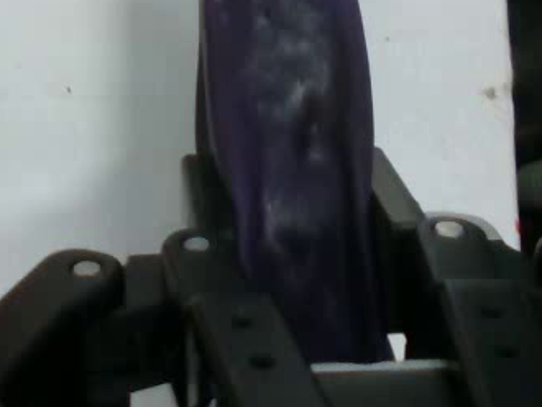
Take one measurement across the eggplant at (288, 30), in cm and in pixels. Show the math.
True size ~ 2.7 cm
Edges: (201, 37), (361, 25)
Size in pixels = sqrt((361 - 201)**2 + (37 - 25)**2) = 160 px
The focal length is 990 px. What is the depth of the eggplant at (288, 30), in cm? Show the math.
Distance from the camera = focal length * true size / size in pixels = 990 * 2.7 / 160 = 16.7 cm
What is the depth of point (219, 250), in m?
0.151
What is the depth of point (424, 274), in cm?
14.2
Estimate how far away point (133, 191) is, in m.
0.219
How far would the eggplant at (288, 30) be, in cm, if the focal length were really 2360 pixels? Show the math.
Distance from the camera = focal length * true size / size in pixels = 2360 * 2.7 / 160 = 39.8 cm
